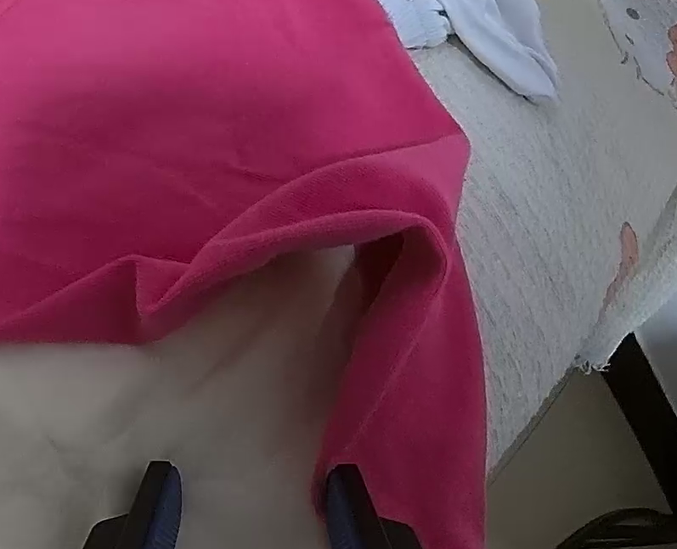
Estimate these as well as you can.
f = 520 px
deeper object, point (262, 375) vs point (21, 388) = point (262, 375)
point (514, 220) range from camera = 230 mm
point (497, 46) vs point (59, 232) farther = point (497, 46)
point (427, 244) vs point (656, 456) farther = point (656, 456)
